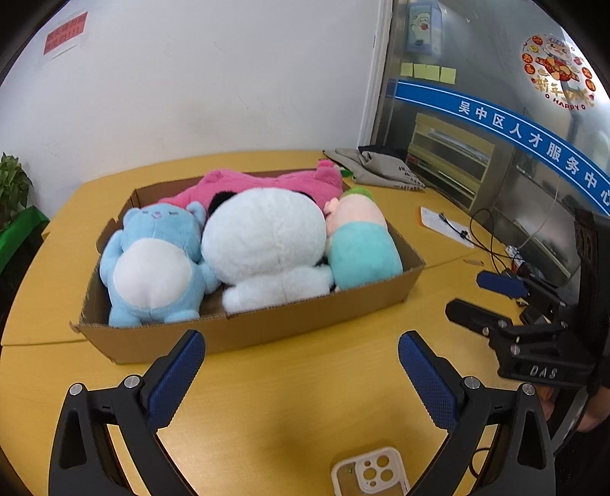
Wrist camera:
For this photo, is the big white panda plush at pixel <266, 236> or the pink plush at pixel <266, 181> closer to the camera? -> The big white panda plush
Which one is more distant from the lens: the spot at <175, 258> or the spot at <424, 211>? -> The spot at <424, 211>
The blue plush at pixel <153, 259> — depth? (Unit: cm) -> 21.7 centimetres
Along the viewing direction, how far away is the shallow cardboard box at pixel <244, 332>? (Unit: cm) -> 23.0 centimetres
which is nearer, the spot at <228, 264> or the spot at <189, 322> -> The spot at <189, 322>
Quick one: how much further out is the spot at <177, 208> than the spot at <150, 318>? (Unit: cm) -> 5.9 centimetres
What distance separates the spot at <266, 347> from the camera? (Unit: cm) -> 26.5 centimetres
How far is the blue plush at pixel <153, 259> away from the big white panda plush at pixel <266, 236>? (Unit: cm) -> 12.8 centimetres
